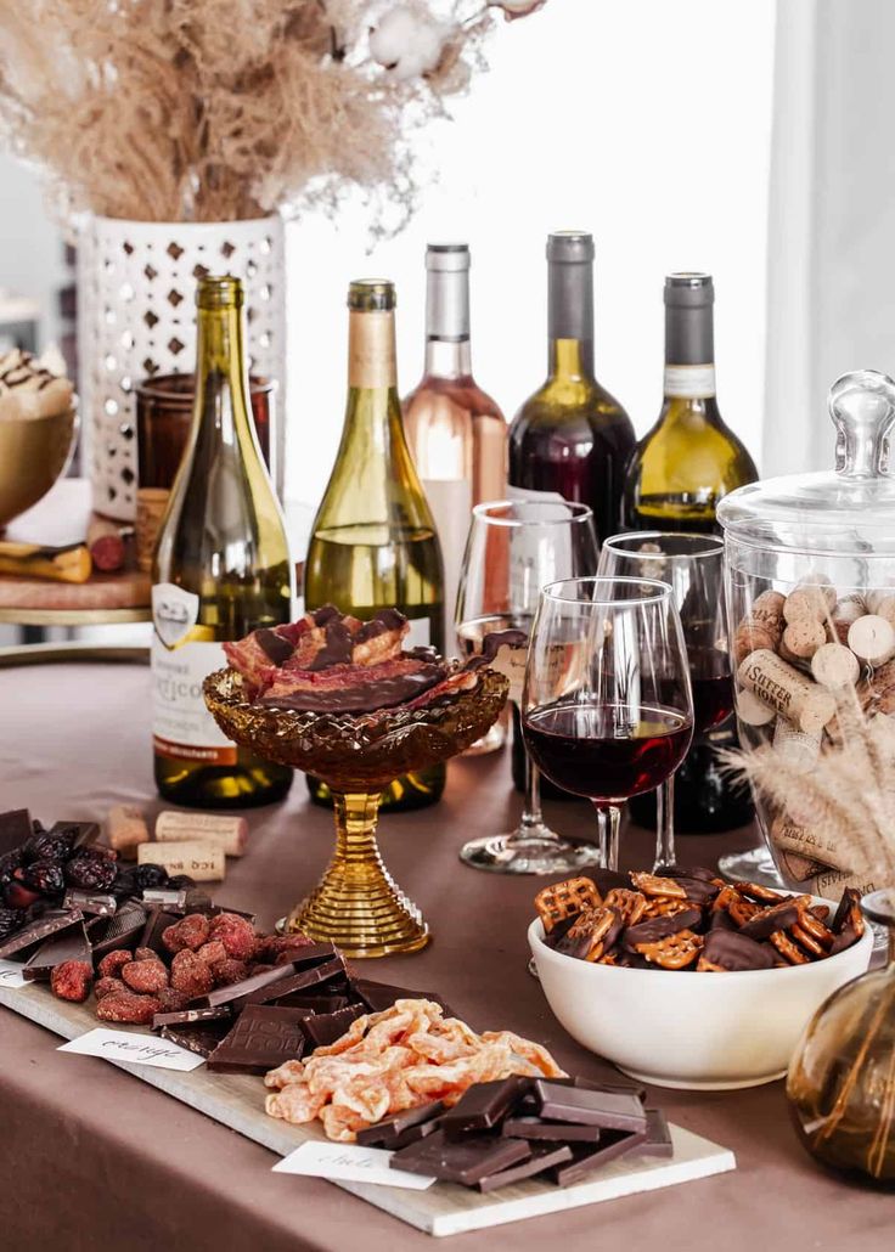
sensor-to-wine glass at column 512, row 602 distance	1.5 m
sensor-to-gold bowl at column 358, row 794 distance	1.4 m
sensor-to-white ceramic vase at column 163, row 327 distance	1.8 m
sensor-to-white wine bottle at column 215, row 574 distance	1.6 m
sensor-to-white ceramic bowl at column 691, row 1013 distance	1.2 m
